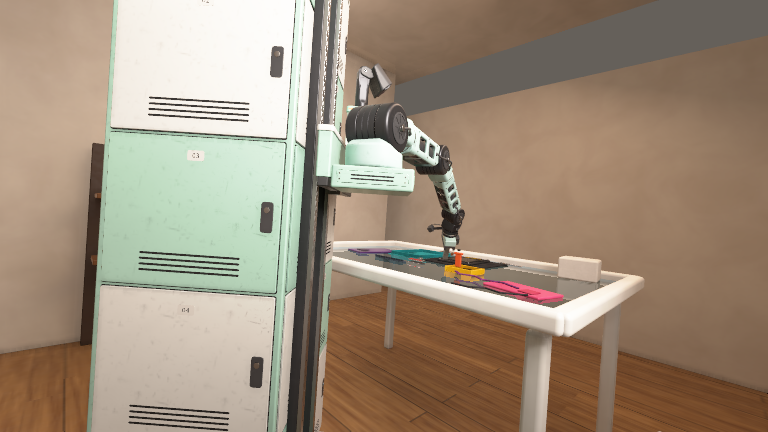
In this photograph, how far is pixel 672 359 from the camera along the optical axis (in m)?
2.402

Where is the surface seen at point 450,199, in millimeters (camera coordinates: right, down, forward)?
(261, -65, 1291)

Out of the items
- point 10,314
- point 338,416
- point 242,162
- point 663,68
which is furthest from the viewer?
point 663,68

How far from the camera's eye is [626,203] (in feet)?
8.661

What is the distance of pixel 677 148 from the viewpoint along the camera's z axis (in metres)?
2.433

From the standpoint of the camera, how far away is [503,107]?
3.426 meters

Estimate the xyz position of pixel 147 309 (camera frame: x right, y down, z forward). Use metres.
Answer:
(-0.460, 0.182, 0.640)

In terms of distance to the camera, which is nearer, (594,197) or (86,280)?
(86,280)

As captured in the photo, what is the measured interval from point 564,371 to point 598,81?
7.758ft

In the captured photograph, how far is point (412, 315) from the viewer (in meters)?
3.211

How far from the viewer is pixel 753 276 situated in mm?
2139

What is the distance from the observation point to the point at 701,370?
2292 millimetres

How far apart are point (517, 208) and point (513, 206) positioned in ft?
0.151

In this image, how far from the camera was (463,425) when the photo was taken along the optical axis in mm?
1551

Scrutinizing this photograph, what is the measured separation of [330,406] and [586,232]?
2.476 metres

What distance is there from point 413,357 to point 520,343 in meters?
0.986

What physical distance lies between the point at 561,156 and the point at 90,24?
3.689m

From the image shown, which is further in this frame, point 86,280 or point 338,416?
point 86,280

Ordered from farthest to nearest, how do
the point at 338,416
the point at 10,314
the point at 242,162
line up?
the point at 10,314 → the point at 338,416 → the point at 242,162

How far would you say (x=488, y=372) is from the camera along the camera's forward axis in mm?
2111

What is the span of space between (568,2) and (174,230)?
313.5 cm

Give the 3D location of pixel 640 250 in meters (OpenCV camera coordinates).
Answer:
(2.000, 0.269, 2.563)

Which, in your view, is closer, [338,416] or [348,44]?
[338,416]
